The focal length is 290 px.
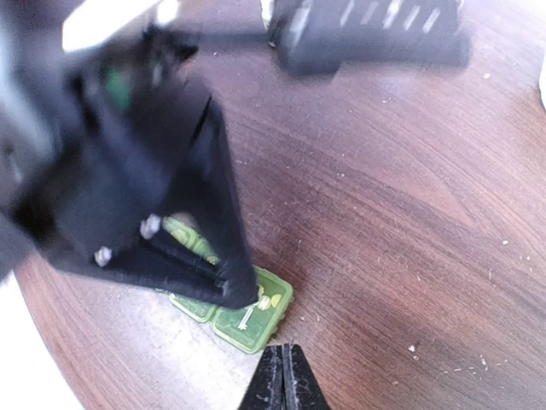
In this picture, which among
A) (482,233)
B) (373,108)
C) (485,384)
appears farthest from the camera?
(373,108)

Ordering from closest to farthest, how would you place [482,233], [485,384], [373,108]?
[485,384]
[482,233]
[373,108]

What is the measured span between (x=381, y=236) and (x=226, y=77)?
0.18m

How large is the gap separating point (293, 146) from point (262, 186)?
35 mm

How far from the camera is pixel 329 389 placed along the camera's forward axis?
0.434 ft

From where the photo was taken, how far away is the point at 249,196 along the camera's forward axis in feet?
0.60

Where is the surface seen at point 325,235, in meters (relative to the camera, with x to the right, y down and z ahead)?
(0.028, 0.019, 0.166)

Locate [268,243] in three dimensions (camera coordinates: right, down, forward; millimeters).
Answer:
(-5, 23, 169)

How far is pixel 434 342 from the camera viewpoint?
132mm

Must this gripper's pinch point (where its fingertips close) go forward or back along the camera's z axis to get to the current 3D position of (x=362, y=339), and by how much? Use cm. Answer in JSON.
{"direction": "forward", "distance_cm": 4.8}

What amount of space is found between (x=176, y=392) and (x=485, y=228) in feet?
0.71

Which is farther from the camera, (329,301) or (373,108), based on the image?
(373,108)

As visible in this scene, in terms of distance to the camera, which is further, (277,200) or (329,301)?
(277,200)

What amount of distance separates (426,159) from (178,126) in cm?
16.8

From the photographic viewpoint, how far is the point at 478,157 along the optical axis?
16.8 cm

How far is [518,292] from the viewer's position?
0.13m

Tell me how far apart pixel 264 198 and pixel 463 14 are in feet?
1.00

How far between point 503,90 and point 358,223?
18.8 cm

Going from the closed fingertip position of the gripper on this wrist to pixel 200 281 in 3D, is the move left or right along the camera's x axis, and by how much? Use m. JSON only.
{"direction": "left", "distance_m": 0.031}

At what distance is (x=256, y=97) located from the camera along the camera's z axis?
213mm

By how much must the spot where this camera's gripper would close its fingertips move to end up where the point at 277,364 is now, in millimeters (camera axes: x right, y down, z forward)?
(-1, -6, -14)

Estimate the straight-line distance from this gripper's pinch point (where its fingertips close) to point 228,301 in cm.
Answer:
3.2

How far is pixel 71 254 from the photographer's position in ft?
0.22

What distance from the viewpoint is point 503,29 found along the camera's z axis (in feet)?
0.71

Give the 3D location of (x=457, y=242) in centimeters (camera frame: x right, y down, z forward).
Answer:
(10.9, 2.3, 15.0)

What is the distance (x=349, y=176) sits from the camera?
0.18m

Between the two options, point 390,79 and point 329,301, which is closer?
point 329,301
